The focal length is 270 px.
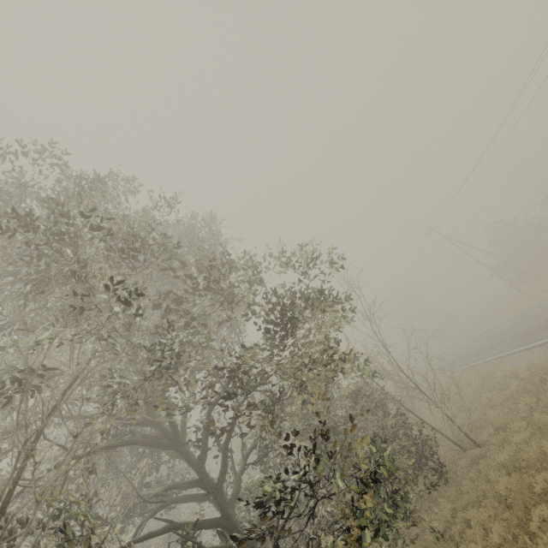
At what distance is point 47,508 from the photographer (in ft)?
14.3

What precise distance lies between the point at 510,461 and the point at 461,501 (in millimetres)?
2077

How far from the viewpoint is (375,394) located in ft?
39.7

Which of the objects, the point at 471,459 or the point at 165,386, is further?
the point at 471,459

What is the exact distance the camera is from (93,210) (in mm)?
4668

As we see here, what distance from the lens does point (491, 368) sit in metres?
17.0

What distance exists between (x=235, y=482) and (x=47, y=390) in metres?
7.20

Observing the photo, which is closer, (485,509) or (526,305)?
(485,509)

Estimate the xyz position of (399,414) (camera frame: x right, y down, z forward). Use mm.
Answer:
(5390, 6052, 11773)

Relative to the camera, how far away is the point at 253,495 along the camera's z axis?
949cm

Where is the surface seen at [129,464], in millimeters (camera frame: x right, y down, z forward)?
(-5438, 7181, 10328)

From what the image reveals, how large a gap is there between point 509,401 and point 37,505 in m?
16.6

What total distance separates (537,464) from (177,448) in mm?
9709

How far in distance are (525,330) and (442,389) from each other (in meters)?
11.6

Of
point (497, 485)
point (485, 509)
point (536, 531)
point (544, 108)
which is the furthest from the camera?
point (544, 108)

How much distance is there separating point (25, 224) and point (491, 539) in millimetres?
12448

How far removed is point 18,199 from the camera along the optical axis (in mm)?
6574

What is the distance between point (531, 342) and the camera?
15.9m

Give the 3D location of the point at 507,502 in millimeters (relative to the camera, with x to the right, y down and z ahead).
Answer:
(6244, 6106, 7332)

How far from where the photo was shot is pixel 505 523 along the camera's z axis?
6.33 meters

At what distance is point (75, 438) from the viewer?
3861mm

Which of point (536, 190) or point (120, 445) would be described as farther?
point (536, 190)

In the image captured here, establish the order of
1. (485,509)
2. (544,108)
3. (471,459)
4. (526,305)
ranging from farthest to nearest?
(544,108) > (526,305) > (471,459) > (485,509)
